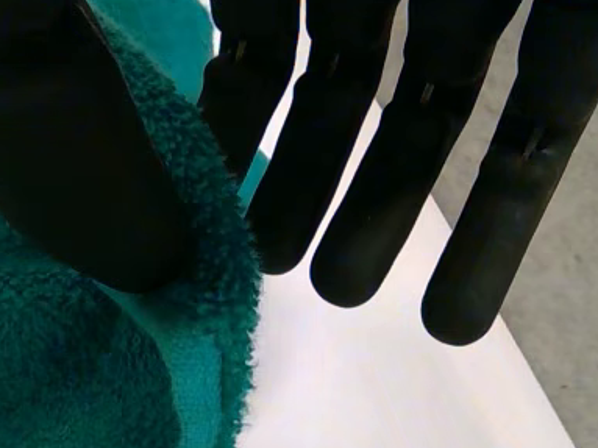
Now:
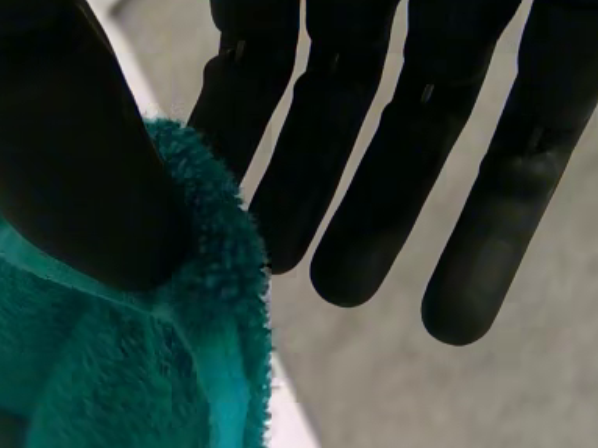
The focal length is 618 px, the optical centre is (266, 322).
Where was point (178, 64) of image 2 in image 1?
out of view
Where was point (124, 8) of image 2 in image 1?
out of view
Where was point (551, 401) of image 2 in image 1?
out of view
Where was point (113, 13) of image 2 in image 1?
out of view
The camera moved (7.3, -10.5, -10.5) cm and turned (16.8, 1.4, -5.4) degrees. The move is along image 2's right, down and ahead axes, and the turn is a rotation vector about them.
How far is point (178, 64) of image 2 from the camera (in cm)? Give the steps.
In image 1: out of view, so can't triangulate
Estimated depth ≈ 86.3 cm
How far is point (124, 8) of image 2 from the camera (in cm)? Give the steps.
In image 1: out of view, so can't triangulate
Estimated depth ≈ 91.8 cm
